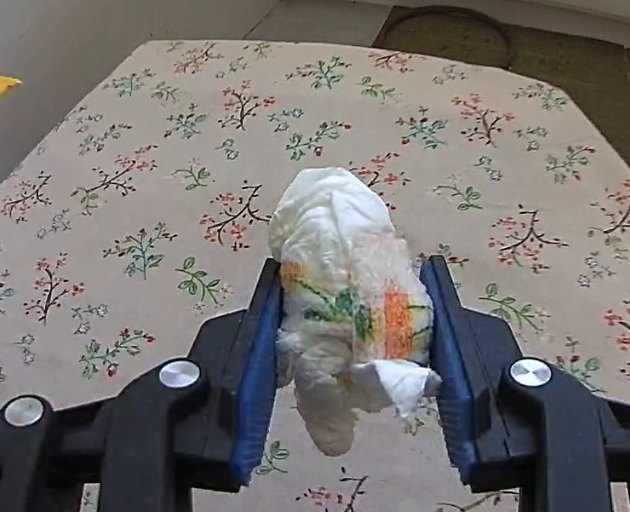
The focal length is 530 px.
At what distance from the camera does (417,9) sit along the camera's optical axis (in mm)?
958

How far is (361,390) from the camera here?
0.100 meters

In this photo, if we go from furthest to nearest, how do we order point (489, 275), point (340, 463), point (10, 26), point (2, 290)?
point (10, 26) > point (2, 290) > point (489, 275) > point (340, 463)

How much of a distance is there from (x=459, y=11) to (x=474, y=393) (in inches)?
39.95

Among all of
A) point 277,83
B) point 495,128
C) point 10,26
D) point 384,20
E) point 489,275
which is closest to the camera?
point 489,275

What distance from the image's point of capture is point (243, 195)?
0.379 m

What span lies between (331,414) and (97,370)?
253 millimetres

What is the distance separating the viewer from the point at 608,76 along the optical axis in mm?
800

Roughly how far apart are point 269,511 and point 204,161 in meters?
0.262

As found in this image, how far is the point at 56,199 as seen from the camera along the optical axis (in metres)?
0.404

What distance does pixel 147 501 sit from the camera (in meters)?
0.060

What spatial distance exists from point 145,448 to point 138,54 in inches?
21.30

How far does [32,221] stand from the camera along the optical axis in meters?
0.394

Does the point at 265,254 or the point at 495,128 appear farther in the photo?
the point at 495,128

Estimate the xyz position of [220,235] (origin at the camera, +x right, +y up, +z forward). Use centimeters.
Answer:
(-6.6, 1.3, 36.5)

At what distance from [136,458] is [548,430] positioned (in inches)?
2.26

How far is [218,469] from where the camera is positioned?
73 mm

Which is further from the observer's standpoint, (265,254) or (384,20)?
(384,20)

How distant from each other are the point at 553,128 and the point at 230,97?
0.911 feet

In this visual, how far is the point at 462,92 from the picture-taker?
16.32 inches

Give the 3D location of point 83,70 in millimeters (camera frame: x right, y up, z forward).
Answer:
(-324, 240, 642)

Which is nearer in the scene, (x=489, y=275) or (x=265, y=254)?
(x=489, y=275)

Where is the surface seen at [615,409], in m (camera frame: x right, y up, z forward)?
(0.048, -0.028, 0.074)
